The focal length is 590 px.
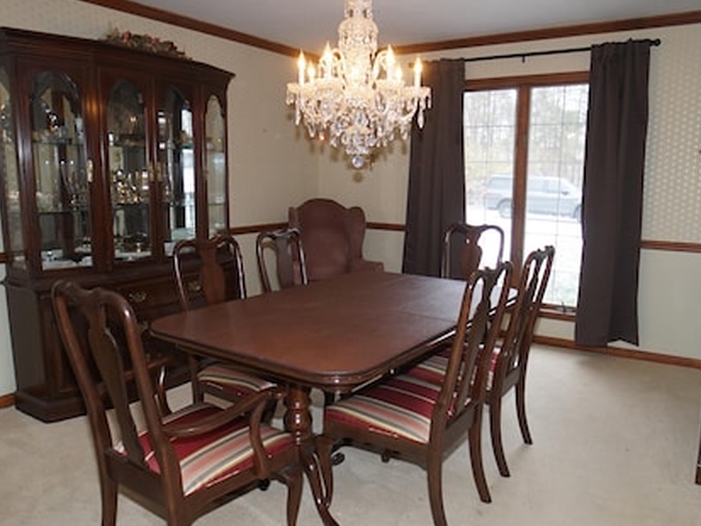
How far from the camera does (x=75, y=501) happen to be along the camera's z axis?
2.43 meters

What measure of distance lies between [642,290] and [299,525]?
10.3ft

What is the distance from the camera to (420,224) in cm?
489

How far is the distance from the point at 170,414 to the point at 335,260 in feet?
9.25

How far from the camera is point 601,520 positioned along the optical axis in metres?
2.27

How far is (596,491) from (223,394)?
65.4 inches

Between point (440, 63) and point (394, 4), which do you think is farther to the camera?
point (440, 63)

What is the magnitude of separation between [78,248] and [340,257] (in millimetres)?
2110

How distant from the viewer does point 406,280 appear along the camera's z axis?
3.22 metres

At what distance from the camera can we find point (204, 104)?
390cm

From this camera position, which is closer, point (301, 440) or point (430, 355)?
point (301, 440)

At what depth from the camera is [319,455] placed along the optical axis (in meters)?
2.21

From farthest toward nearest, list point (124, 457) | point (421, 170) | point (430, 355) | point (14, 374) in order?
point (421, 170), point (14, 374), point (430, 355), point (124, 457)

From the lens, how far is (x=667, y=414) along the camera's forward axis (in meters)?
3.27

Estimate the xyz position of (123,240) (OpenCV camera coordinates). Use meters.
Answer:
(-1.33, -0.13, 3.53)

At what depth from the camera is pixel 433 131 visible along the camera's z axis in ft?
15.7

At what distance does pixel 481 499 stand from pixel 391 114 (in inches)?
66.2

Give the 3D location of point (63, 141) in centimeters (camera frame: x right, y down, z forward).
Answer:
(-155, -65, 329)

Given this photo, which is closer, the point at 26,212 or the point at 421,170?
the point at 26,212

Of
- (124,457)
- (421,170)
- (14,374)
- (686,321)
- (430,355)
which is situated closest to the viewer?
(124,457)

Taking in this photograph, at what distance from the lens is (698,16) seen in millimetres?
3782

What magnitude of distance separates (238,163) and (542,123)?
2367 mm

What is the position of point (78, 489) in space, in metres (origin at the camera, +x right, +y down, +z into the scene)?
(-1.15, 0.97, 2.52)
